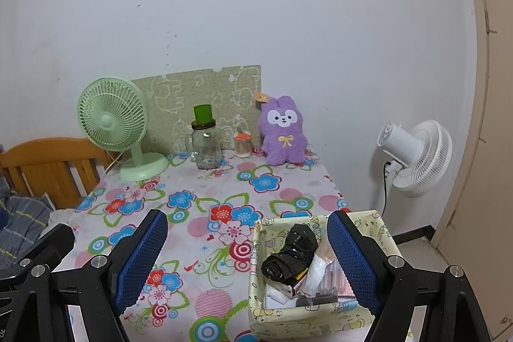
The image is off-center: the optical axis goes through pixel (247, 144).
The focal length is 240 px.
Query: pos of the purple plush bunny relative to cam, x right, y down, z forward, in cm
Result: [11.2, -2.2, 66.8]
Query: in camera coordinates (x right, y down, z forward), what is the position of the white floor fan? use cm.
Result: [58.0, 0.9, 62.6]
